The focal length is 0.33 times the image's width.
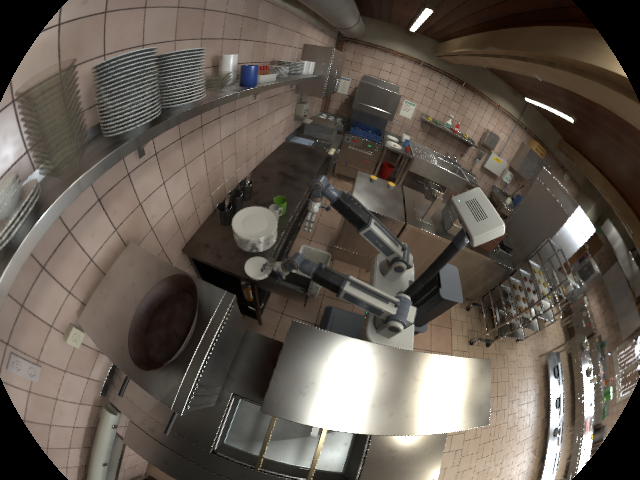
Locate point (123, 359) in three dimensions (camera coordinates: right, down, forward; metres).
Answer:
(-0.614, 0.374, 0.370)

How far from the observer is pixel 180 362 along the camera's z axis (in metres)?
0.440

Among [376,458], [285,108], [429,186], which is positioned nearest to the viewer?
[376,458]

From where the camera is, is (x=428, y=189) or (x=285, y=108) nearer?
(x=428, y=189)

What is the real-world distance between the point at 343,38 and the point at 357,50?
32.4 cm

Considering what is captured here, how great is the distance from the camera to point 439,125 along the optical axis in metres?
2.775

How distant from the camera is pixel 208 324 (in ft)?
1.774

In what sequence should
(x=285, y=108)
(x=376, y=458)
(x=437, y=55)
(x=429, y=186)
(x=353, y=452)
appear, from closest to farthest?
(x=376, y=458) → (x=353, y=452) → (x=429, y=186) → (x=285, y=108) → (x=437, y=55)

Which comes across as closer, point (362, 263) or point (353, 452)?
point (353, 452)

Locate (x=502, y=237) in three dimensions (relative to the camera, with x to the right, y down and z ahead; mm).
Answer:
(1898, -26, 1602)

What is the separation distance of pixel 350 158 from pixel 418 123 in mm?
1476

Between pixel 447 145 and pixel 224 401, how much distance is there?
4.519 metres

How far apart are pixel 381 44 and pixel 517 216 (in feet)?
10.795

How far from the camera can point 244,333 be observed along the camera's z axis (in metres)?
0.899

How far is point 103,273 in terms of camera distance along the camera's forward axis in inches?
20.89

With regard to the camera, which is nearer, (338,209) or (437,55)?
(338,209)

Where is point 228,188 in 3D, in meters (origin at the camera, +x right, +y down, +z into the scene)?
(-0.700, -0.394, 1.469)

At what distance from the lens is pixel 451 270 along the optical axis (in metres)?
0.929

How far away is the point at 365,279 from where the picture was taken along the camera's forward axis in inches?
92.44

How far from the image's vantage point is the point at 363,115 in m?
3.204

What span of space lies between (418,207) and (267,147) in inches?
64.03

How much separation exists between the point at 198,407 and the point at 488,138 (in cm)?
476.4

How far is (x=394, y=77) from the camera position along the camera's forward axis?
2.613 metres
